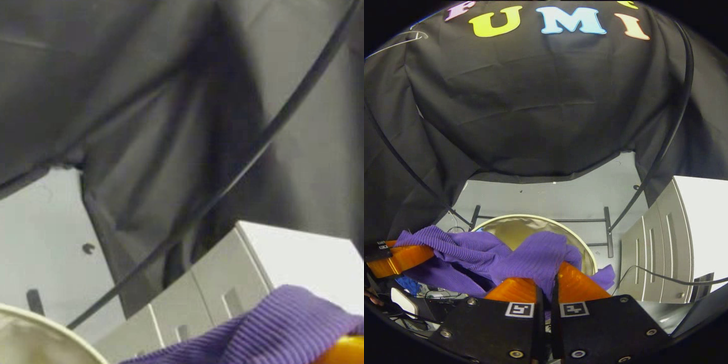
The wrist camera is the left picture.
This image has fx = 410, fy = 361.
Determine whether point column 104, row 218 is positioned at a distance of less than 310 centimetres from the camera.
yes
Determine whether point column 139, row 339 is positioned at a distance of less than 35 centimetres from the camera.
no
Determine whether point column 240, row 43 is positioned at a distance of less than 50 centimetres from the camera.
no
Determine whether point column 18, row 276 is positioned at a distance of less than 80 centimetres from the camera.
no
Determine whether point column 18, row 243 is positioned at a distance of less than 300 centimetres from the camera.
yes
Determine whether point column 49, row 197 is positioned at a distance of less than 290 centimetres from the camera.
yes
